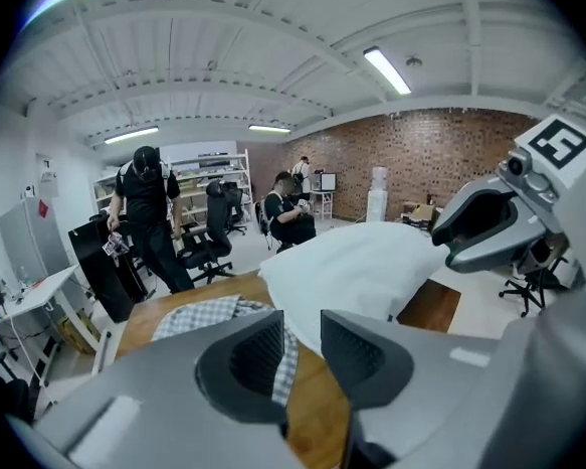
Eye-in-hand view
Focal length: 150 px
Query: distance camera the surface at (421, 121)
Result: Looking through the camera, the surface at (421, 121) is about 178.1 cm away.
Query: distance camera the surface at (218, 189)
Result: Looking through the camera, the surface at (218, 189) is about 147.3 cm away.
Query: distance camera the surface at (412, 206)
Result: Looking through the camera, the surface at (412, 206) is about 211.2 cm away.
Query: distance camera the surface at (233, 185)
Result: Looking through the camera, the surface at (233, 185) is about 279.4 cm away.
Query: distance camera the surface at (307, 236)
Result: Looking through the camera, the surface at (307, 236) is about 173.4 cm away.
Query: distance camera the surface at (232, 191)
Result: Looking through the camera, the surface at (232, 191) is about 274.7 cm away.
